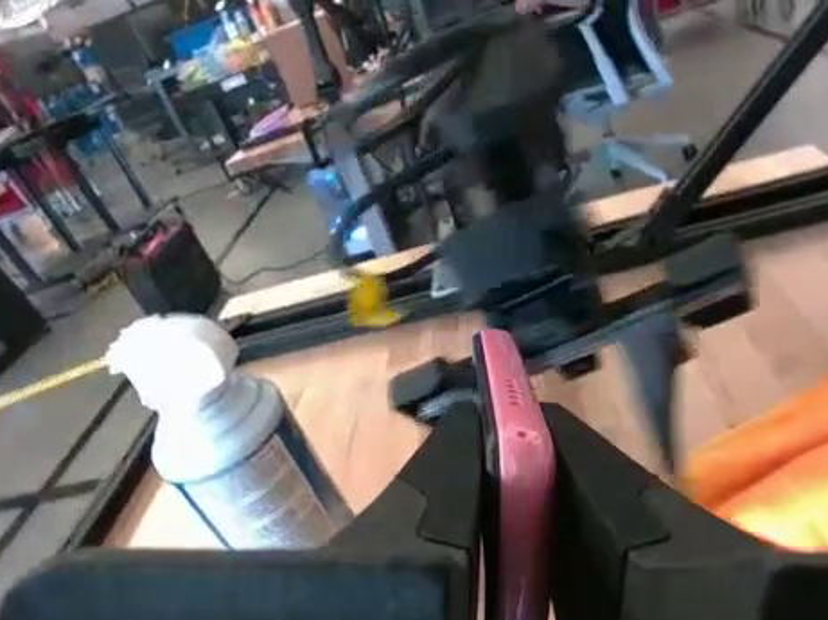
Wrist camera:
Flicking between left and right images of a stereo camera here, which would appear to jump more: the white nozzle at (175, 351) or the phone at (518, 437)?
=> the phone
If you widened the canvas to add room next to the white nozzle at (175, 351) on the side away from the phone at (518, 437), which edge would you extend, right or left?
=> left
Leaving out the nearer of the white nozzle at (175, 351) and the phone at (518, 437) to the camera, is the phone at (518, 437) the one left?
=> no
